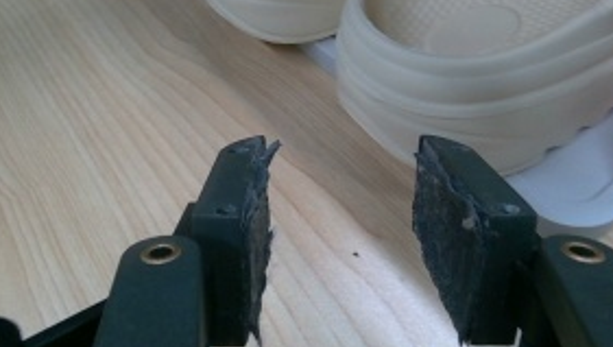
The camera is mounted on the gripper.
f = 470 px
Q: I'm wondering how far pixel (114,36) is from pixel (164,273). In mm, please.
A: 243 mm.
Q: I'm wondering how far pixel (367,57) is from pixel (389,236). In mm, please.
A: 68 mm.
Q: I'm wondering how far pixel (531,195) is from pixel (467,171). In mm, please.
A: 93 mm.
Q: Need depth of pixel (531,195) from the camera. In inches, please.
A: 6.6 in.
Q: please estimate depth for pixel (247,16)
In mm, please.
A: 212 mm.
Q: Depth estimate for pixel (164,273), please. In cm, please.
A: 6.8 cm.
